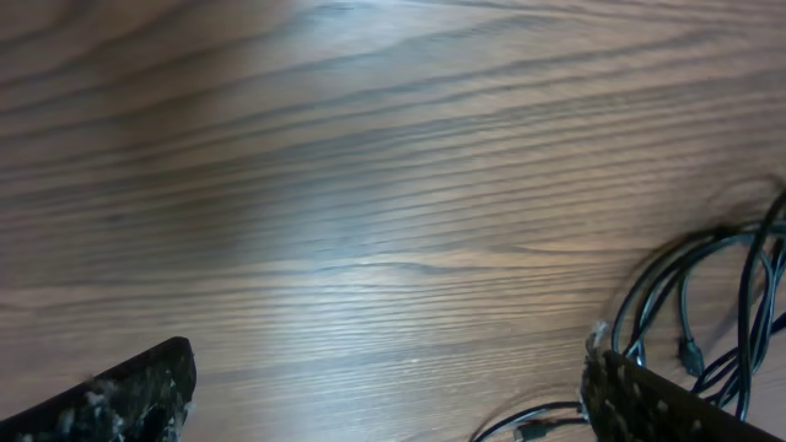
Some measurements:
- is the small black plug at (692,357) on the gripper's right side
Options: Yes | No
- Yes
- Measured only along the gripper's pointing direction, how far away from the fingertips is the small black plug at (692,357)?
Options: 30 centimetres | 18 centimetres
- 18 centimetres
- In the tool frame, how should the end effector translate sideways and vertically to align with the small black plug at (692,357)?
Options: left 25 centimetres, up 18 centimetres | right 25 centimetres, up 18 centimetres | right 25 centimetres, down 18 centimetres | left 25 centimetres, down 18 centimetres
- right 25 centimetres, down 18 centimetres
